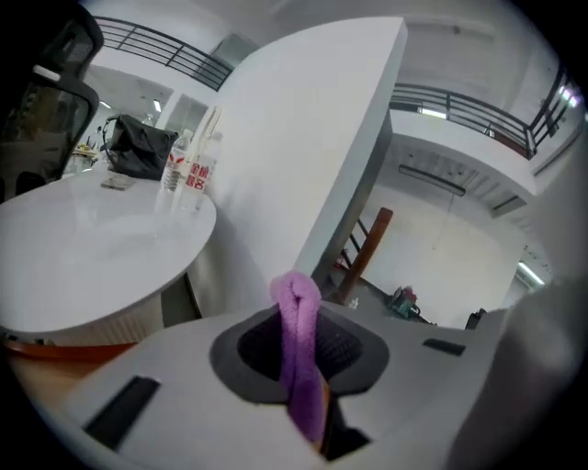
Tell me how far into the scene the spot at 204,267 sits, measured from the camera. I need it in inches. 23.9 in
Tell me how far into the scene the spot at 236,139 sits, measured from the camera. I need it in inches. 22.7 in
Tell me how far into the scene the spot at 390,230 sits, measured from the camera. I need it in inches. 92.4 in
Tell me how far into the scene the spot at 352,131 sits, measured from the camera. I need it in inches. 8.9 in
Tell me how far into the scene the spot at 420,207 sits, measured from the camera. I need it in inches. 80.1 in
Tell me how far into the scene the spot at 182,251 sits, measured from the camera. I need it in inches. 6.5 in
